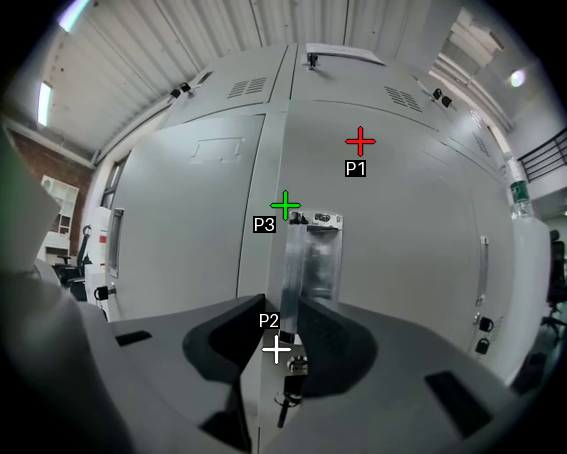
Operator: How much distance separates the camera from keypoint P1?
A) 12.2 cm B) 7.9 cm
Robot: A
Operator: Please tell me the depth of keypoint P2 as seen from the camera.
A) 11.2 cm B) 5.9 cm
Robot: A
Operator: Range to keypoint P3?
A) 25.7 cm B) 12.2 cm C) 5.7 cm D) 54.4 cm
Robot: B
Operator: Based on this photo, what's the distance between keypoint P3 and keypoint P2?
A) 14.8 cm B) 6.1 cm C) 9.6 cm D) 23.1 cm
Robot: A
